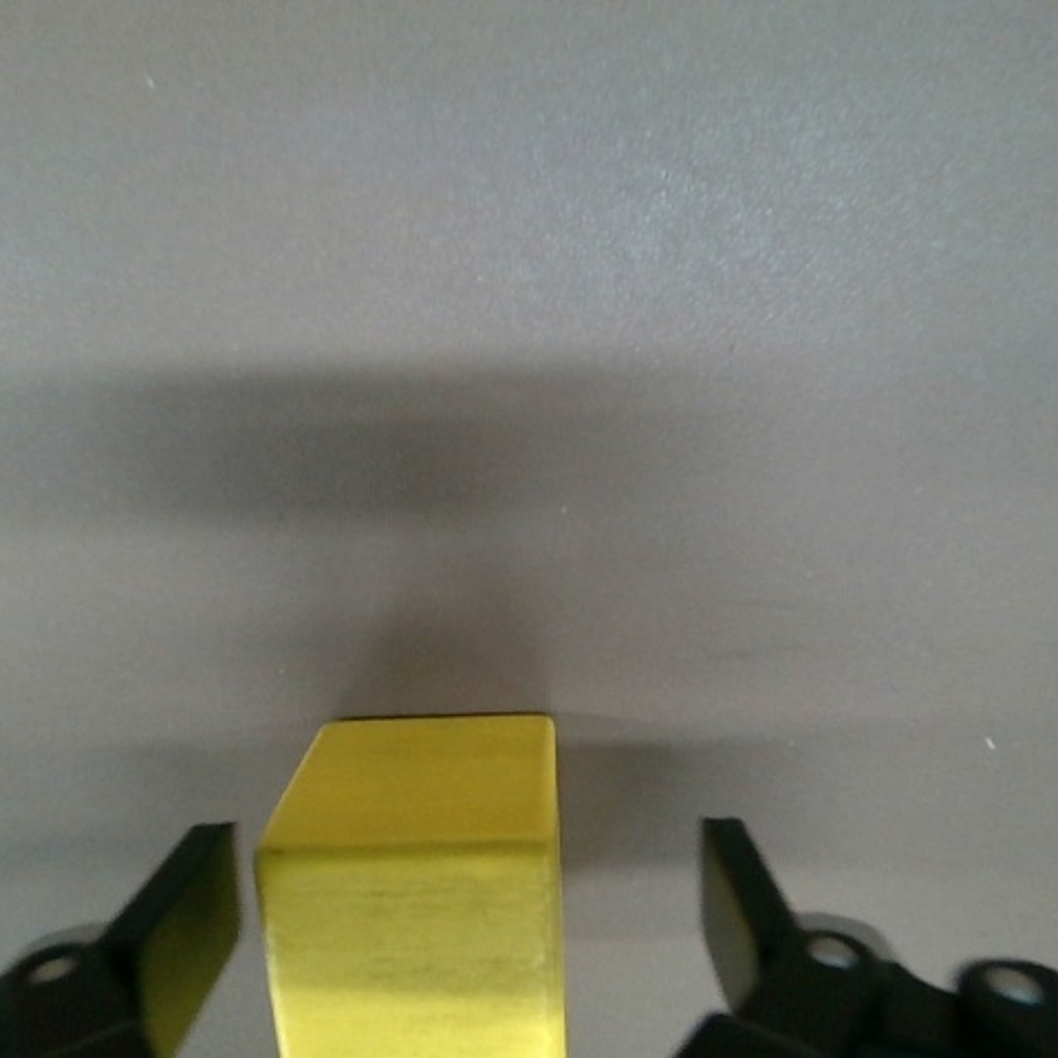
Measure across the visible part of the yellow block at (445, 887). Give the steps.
True span ≈ 4.8 cm
Edge pixels: (259, 892), (559, 885)
Apparent span = √((559 - 259)² + (892 - 885)²) = 300 px
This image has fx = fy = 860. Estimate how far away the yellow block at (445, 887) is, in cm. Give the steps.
Distance from the camera = focal length · true span / apparent span = 860 · 4.8 / 300 = 13.8 cm
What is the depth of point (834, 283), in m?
0.16
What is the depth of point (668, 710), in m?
0.18
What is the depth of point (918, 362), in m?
0.16
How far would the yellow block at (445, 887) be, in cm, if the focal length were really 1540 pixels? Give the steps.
Distance from the camera = focal length · true span / apparent span = 1540 · 4.8 / 300 = 24.6 cm
